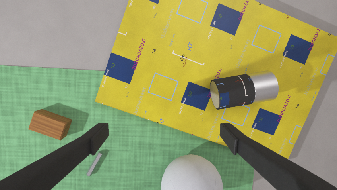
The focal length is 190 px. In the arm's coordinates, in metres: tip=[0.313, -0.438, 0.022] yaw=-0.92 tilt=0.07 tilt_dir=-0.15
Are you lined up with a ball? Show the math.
Ball: pixel (191, 174)
Where the gripper would land: (162, 113)
Error right in the picture ≈ 0.027 m
Error up in the picture ≈ -0.052 m
Picture right, in the arm's axes = (cos(yaw), sin(yaw)) = (cos(-0.92), sin(-0.92)) = (0.606, -0.796)
Picture up, in the arm's axes = (-sin(yaw), cos(yaw)) = (0.796, 0.606)
Move = error right × picture right + error up × picture up = 0.027 × (0.606, -0.796) + (-0.052) × (0.796, 0.606) = (-0.025, -0.053) m
Goal = tip + move = (0.313, -0.438) + (-0.025, -0.053) = (0.288, -0.491) m
Length of the move = √((-0.025)² + (-0.053)²) = 0.059 m
Lined up (within 0.02 m)? 0.059 ≥ 0.02, so no
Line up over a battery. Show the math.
Battery: pixel (243, 89)
Where the gripper would land: (162, 113)
Error right in the picture ≈ 0.080 m
Error up in the picture ≈ 0.031 m
Picture right, in the arm's axes = (cos(yaw), sin(yaw)) = (cos(-0.92), sin(-0.92)) = (0.606, -0.796)
Picture up, in the arm's axes = (-sin(yaw), cos(yaw)) = (0.796, 0.606)
Move = error right × picture right + error up × picture up = 0.080 × (0.606, -0.796) + 0.031 × (0.796, 0.606) = (0.073, -0.045) m
Goal = tip + move = (0.313, -0.438) + (0.073, -0.045) = (0.386, -0.483) m
Length of the move = √(0.073² + (-0.045)²) = 0.086 m
Lined up already (within 0.02 m)? 0.086 ≥ 0.02, so no
